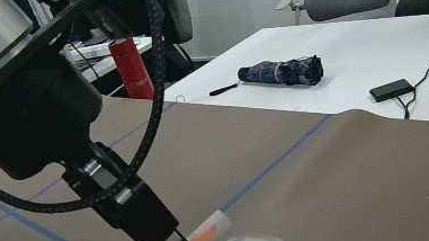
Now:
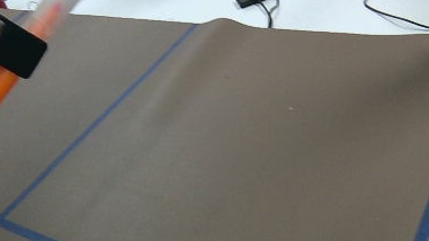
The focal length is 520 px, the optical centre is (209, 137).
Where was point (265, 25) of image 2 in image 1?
[401, 116]
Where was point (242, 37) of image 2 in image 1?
[377, 127]
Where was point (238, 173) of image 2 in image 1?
out of view
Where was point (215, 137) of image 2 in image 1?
[346, 221]
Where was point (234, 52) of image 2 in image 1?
[368, 141]
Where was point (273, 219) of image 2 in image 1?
out of view
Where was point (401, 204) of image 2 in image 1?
out of view
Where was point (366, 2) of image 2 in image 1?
out of view
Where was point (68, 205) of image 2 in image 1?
out of view
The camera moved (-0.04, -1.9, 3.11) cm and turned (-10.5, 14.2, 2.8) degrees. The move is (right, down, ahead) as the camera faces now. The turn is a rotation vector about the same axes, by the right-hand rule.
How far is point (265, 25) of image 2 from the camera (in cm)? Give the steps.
Match in image 1: (401, 116)
Lens distortion: small
With the camera's turn undone = (401, 116) rotated by (10.5, -14.2, -2.8) degrees = (263, 16)
Parallax in y = 16 - 25 = -9 px, too small to triangulate
Depth: about 93.7 cm
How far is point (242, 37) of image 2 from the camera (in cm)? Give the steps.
Match in image 1: (377, 127)
Lens distortion: small
With the camera's turn undone = (377, 127) rotated by (10.5, -14.2, -2.8) degrees = (241, 28)
Parallax in y = 28 - 37 = -9 px, too small to triangulate
Depth: about 70.9 cm
